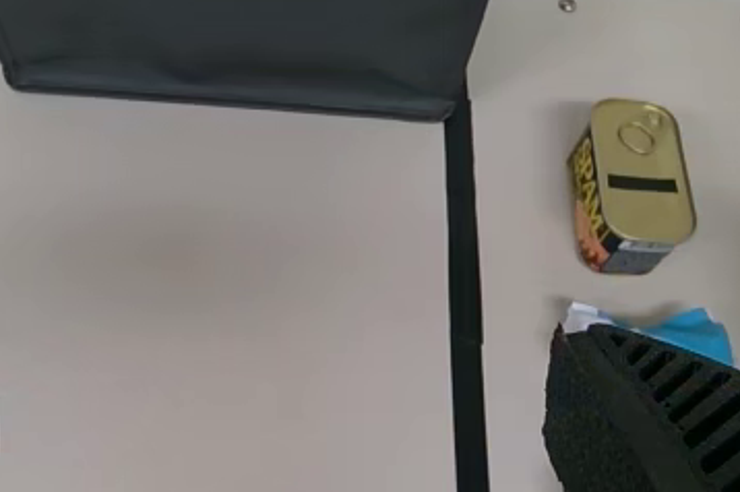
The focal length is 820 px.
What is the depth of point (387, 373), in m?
0.462
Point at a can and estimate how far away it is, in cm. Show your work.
Location: (627, 164)
Opposite edges: (624, 100), (640, 273)
Size in pixels = √((640 - 624)² + (273 - 100)²) = 174 px
Physical size ≈ 10.9 cm
Depth = focal length × physical size / size in pixels = 820 × 10.9 / 174 = 51.4 cm
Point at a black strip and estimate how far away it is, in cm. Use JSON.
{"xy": [461, 216], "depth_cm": 50.9}
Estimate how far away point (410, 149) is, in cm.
52.8
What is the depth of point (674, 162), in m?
0.485
